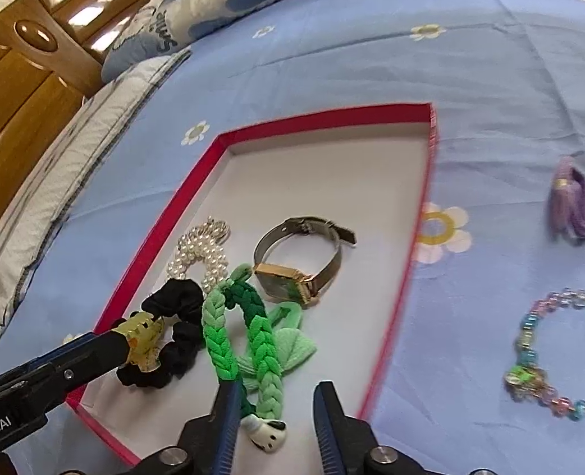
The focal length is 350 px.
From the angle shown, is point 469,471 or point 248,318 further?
point 248,318

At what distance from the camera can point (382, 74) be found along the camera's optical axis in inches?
12.73

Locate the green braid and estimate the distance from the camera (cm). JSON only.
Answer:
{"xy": [257, 360], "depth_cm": 16.0}

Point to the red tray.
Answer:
(395, 304)

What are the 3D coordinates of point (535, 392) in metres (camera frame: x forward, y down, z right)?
(0.115, 0.062, 0.111)

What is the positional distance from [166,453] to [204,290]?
166mm

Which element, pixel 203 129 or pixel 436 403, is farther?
pixel 203 129

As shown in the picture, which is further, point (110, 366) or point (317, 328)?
point (317, 328)

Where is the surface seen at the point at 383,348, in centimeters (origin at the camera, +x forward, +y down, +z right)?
(13.8, 4.6, 3.9)

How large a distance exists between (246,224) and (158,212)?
13.5 centimetres

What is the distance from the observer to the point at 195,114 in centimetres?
47.3

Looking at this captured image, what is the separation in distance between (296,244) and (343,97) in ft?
0.59

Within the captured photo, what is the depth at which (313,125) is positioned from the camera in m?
0.29

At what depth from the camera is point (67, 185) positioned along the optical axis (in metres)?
0.54

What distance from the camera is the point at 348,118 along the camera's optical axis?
27.2cm

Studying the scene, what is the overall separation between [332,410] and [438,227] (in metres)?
0.14

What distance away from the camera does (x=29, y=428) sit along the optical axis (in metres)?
0.09

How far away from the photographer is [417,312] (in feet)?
0.55

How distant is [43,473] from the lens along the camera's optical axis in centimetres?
19.9
